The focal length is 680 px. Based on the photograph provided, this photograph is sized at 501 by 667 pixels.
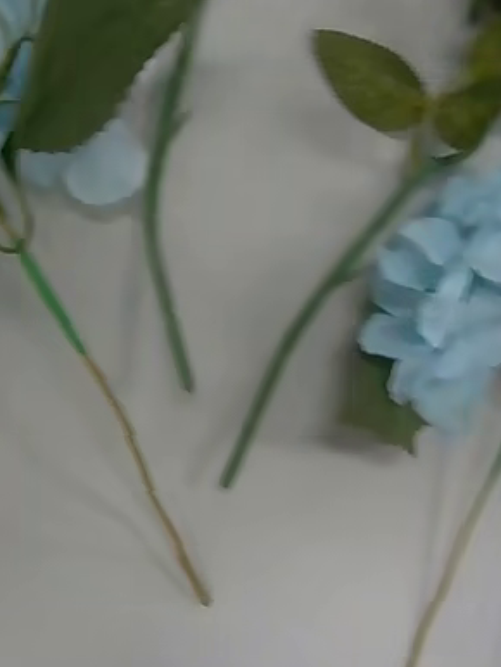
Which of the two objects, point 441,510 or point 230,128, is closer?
point 230,128

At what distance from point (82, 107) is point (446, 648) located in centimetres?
34.4

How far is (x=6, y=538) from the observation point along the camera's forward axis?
0.282 metres

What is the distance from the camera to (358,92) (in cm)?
29.2

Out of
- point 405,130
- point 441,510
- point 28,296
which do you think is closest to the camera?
point 28,296

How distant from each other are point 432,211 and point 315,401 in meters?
0.102

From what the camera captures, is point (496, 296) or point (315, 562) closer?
point (496, 296)

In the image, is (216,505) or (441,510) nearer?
(216,505)

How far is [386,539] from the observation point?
354 mm

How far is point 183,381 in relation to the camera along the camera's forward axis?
29.3cm

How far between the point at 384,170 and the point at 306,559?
191mm

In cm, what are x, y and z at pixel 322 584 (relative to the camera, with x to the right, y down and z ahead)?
(3.6, 12.7, 34.6)

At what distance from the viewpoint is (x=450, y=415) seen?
0.275m

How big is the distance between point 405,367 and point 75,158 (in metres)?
0.154

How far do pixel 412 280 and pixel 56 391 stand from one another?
0.153m

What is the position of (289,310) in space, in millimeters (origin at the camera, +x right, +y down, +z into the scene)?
(17, -11, 307)

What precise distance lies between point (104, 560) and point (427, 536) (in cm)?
17.1

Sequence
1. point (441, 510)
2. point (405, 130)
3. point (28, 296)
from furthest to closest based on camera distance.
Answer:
point (441, 510)
point (405, 130)
point (28, 296)

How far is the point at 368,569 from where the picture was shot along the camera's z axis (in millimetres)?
355

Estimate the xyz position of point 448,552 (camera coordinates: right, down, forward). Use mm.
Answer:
(106, 118, 372)

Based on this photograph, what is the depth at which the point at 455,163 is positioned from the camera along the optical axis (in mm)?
316

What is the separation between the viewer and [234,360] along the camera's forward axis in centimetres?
30.3

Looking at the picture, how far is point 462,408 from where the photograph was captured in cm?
27.7
